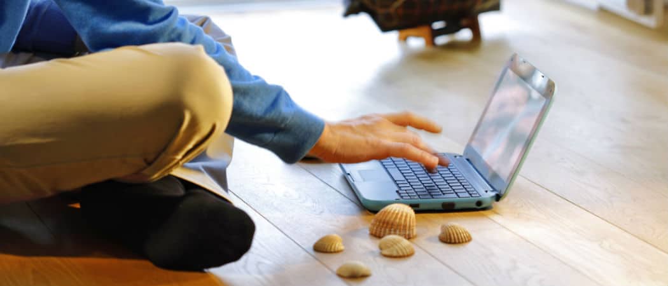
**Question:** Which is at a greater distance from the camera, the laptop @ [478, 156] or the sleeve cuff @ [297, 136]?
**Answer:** Of the laptop @ [478, 156] and the sleeve cuff @ [297, 136], the one sitting further away is the laptop.

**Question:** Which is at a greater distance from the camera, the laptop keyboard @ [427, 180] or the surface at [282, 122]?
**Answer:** Of the laptop keyboard @ [427, 180] and the surface at [282, 122], the one sitting further away is the laptop keyboard @ [427, 180].

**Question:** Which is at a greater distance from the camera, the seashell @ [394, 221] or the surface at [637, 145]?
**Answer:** Of the seashell @ [394, 221] and the surface at [637, 145], the one sitting further away is the surface at [637, 145].

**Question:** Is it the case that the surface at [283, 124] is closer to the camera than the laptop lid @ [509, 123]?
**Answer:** Yes.

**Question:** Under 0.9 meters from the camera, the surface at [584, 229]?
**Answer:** No.

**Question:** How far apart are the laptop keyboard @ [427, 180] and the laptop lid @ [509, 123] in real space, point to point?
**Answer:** The 3D distance between the laptop keyboard @ [427, 180] and the laptop lid @ [509, 123] comes to 0.145 meters.

